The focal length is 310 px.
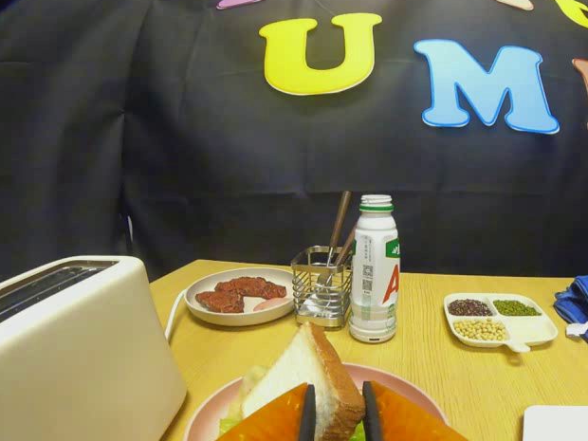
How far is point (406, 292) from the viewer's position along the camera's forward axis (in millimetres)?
527

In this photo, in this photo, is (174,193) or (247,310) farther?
(174,193)

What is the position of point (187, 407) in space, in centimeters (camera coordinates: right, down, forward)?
(-11.8, 20.8, 24.8)

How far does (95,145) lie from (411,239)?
3.091ft

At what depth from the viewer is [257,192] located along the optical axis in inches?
30.39

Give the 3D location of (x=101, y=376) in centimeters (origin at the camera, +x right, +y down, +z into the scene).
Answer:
(-13.5, 10.8, 15.1)

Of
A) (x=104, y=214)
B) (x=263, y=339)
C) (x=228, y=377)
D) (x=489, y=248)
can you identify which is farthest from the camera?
(x=104, y=214)

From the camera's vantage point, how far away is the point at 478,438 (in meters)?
0.163

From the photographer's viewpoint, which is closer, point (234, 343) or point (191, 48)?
point (234, 343)

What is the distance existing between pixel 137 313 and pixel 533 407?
363 mm

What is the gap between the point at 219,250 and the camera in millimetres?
828

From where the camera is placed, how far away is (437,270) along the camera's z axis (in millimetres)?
674

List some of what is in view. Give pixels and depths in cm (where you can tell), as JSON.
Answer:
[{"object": "pink plate", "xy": [207, 427], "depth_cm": 19.1}, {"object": "tilted bread slice", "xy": [321, 381]}]

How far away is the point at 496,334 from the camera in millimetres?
314

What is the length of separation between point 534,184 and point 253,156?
690 millimetres

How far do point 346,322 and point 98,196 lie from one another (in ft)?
2.694

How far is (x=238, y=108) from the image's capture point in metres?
0.761

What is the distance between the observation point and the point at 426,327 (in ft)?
1.271
